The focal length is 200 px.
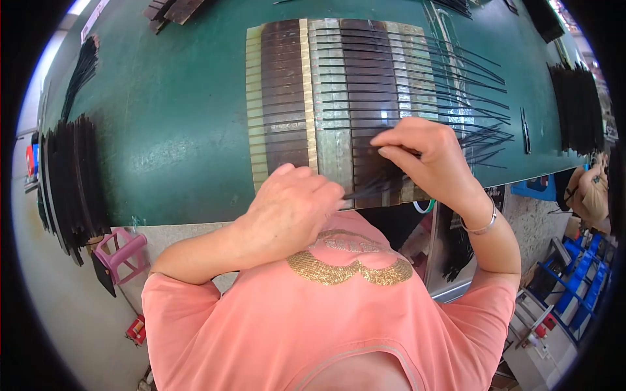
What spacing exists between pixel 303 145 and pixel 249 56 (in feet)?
0.491

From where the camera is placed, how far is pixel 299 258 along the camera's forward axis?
0.690 ft

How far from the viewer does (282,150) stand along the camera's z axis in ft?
0.796

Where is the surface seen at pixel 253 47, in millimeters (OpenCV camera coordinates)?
(-88, -193, 211)

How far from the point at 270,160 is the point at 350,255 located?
150 millimetres

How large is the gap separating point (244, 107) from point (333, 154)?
0.439 feet

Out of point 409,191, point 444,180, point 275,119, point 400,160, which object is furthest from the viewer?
point 409,191

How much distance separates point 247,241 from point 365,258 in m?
0.133

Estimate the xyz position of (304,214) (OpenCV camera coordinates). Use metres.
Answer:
(-0.012, 0.022, 0.177)

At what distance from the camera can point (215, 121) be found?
24.1cm

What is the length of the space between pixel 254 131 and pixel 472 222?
0.939 feet

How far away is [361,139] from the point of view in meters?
0.243

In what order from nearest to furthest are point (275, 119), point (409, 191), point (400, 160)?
point (400, 160) → point (275, 119) → point (409, 191)

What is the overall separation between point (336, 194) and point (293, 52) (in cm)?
18.6

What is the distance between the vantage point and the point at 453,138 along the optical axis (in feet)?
0.507

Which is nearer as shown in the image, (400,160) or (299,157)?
(400,160)

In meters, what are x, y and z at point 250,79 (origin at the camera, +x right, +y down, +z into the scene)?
(-0.088, -0.145, 0.223)

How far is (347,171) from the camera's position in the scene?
0.254 meters

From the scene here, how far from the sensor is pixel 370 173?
0.254 metres

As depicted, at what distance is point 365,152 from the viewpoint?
0.808 feet

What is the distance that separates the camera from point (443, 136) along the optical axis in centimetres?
15.0

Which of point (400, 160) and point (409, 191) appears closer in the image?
point (400, 160)

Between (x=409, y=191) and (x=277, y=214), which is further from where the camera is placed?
(x=409, y=191)
